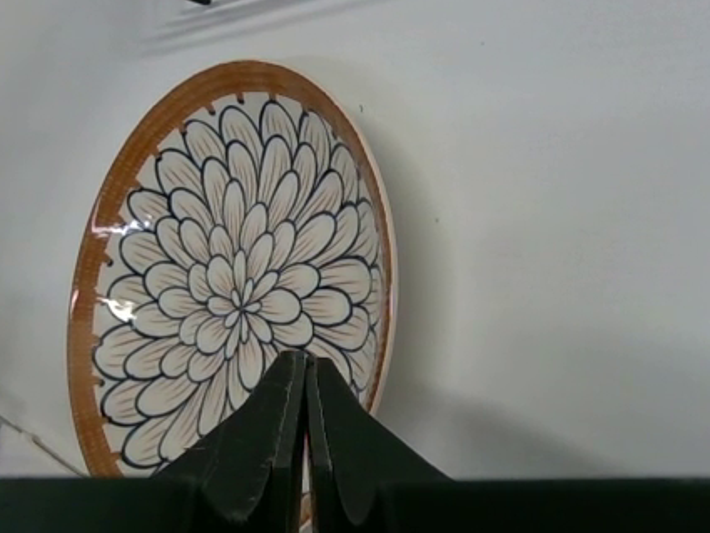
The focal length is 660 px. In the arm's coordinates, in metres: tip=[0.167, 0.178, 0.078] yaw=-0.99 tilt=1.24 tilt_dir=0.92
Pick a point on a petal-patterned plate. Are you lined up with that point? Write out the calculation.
Petal-patterned plate: pixel (238, 248)
Spot straight below the gripper: (492, 388)
Error right in the picture ≈ -0.112 m
Error up in the picture ≈ 0.068 m
Picture right, in the arm's axes = (cos(yaw), sin(yaw)) = (cos(-0.99), sin(-0.99)) = (0.549, -0.836)
Picture up, in the arm's axes = (-sin(yaw), cos(yaw)) = (0.836, 0.549)
Move = error right × picture right + error up × picture up = -0.112 × (0.549, -0.836) + 0.068 × (0.836, 0.549) = (-0.005, 0.131) m
Target = tip + move = (0.167, 0.178) + (-0.005, 0.131) = (0.162, 0.309) m
Length of the move = √((-0.005)² + 0.131²) = 0.131 m
Lined up (within 0.02 m)? 0.131 ≥ 0.02, so no
